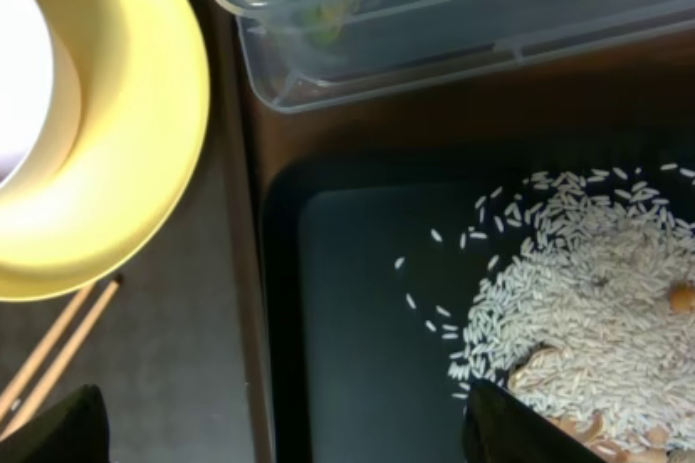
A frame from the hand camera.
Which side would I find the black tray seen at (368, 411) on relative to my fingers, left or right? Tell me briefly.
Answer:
Should be right.
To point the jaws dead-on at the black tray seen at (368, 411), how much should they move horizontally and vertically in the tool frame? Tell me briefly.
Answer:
The gripper should go 4.0 centimeters right and 10.2 centimeters down.
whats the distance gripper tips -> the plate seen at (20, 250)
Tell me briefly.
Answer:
That's about 21.8 centimeters.
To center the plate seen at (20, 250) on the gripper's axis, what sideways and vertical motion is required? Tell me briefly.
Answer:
Shift 12.8 centimeters left and 5.0 centimeters down.
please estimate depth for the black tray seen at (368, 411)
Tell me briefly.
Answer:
It's about 24.1 centimeters away.
